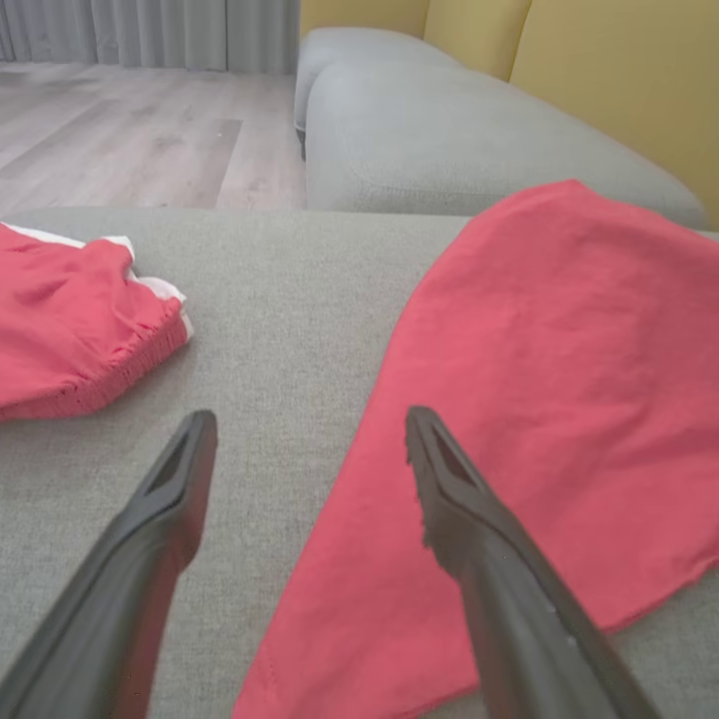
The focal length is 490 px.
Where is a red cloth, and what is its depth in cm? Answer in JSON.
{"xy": [688, 400], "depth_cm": 24.3}
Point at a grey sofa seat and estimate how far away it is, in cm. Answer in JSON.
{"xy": [434, 141], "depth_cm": 74.4}
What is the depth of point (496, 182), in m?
0.677
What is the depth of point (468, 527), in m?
0.077
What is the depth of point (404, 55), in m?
1.628
